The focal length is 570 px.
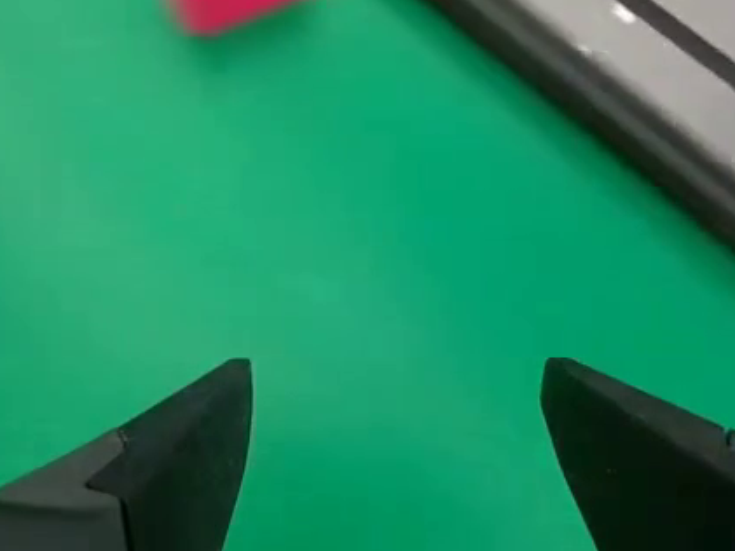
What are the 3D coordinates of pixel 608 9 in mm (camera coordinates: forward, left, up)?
(1439, -601, 667)

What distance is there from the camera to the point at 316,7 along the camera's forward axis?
264 mm

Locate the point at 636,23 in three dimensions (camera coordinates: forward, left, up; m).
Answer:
(1.432, -0.668, 0.629)

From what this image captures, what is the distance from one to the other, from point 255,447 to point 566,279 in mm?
137

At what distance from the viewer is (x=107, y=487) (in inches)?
2.25

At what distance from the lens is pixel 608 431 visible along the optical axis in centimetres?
8.4

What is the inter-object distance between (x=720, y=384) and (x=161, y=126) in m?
0.25

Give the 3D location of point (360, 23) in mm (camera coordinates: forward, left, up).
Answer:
(264, 4, 118)

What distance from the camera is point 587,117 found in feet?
0.82

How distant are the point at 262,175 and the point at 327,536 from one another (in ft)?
0.46

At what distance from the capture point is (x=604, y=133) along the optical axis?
250 millimetres

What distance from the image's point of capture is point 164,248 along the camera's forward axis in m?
0.22

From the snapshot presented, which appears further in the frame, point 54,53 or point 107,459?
point 54,53

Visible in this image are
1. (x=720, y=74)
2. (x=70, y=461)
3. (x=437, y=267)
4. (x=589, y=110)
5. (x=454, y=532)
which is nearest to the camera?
(x=70, y=461)

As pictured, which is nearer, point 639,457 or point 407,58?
point 639,457

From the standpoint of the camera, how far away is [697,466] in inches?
2.63

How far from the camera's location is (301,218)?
0.23 metres

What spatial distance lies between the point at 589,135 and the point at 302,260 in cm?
14.0

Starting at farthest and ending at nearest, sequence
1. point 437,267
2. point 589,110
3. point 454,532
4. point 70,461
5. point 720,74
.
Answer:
point 720,74
point 589,110
point 437,267
point 454,532
point 70,461

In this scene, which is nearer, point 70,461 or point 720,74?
point 70,461

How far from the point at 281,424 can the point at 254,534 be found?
1.46 inches

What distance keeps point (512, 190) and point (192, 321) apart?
0.463ft

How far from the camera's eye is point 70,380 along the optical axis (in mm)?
197
